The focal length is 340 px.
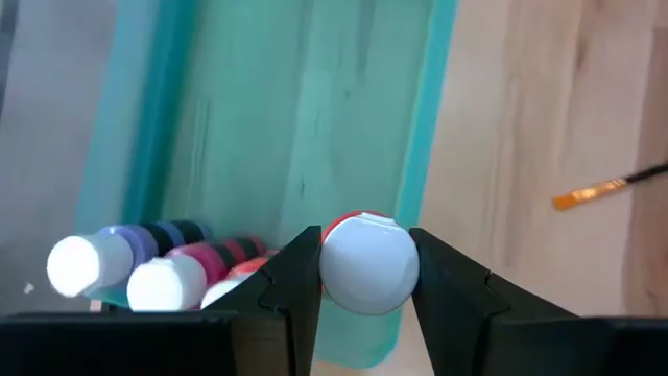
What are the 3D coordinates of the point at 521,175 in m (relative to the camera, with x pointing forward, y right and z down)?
(0.219, 0.121, -0.010)

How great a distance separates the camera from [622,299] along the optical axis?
0.683ft

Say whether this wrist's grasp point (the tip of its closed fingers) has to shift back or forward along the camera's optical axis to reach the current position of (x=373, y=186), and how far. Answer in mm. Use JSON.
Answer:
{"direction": "forward", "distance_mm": 122}

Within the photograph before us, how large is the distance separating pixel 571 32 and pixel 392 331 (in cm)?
22.9

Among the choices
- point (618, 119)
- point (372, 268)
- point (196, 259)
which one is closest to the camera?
point (372, 268)

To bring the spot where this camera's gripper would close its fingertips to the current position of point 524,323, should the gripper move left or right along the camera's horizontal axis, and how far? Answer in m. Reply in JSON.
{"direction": "right", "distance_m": 0.019}

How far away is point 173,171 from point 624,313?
1.032 feet

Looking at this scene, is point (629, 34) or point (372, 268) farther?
point (629, 34)

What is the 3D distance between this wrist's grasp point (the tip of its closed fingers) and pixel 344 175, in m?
0.128

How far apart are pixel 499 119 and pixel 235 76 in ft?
0.612

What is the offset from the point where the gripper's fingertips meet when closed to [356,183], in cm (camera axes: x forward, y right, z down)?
(12.3, 0.4, -2.4)

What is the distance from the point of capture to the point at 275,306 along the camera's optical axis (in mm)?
60

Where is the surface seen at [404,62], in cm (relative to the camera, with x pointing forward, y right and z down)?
(23.2, 4.7, -8.9)

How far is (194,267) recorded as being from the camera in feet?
0.526

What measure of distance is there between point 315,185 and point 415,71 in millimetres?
104

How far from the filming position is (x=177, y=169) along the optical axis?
0.247 metres

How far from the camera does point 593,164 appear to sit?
0.701 feet

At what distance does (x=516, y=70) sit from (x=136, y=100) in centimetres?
24.7

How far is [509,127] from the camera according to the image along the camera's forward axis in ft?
0.726

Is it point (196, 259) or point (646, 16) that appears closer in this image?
point (196, 259)

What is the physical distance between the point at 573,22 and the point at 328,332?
0.262 metres

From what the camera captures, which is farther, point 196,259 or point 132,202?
point 132,202

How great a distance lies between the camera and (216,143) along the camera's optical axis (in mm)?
245

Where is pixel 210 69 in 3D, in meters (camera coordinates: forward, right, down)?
(0.247, -0.092, -0.089)

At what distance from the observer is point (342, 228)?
0.092 metres

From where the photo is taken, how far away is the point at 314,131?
0.781 ft

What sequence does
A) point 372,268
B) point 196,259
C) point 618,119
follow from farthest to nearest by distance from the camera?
point 618,119 → point 196,259 → point 372,268
